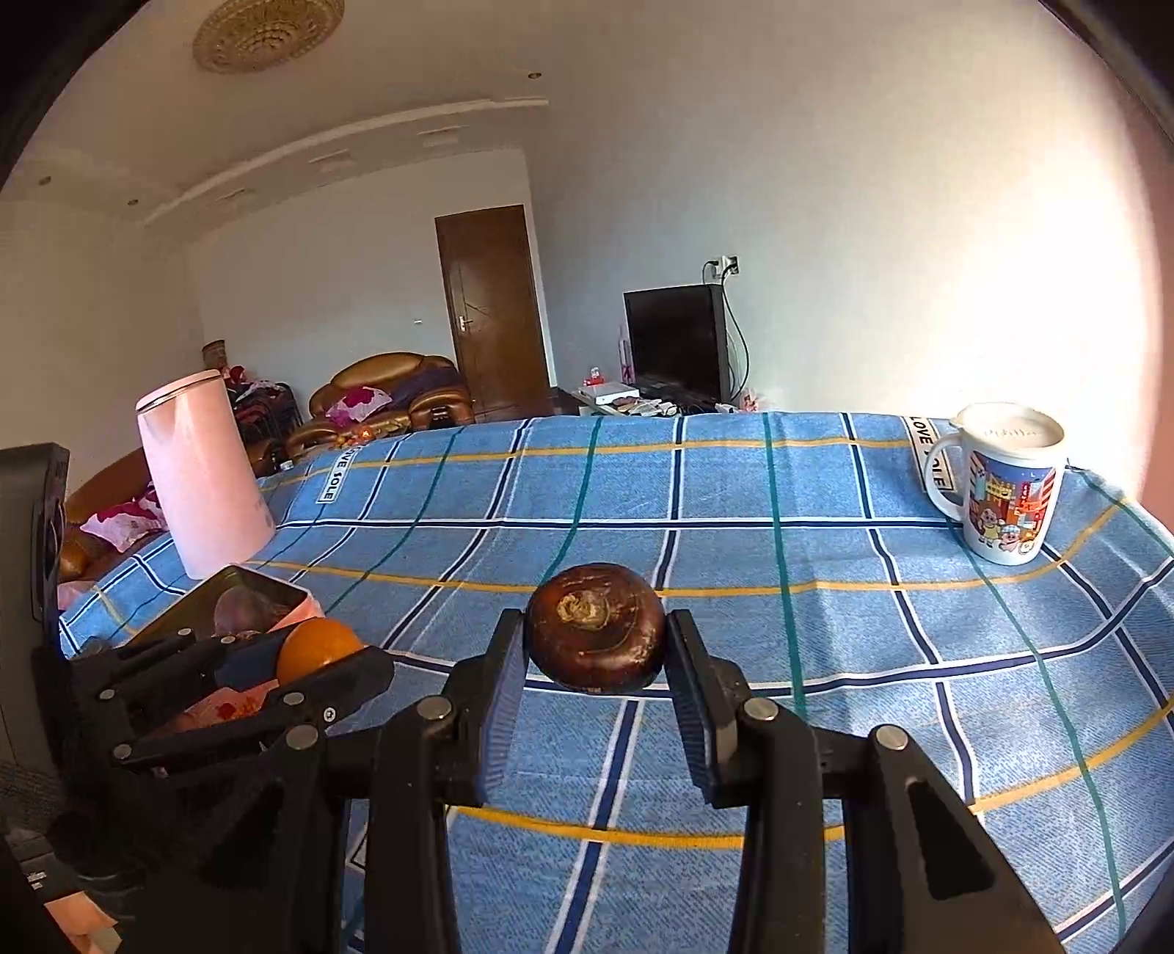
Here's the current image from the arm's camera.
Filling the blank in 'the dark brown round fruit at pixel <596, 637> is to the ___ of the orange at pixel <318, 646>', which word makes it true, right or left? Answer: right
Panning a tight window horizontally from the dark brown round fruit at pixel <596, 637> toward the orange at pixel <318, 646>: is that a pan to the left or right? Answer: left
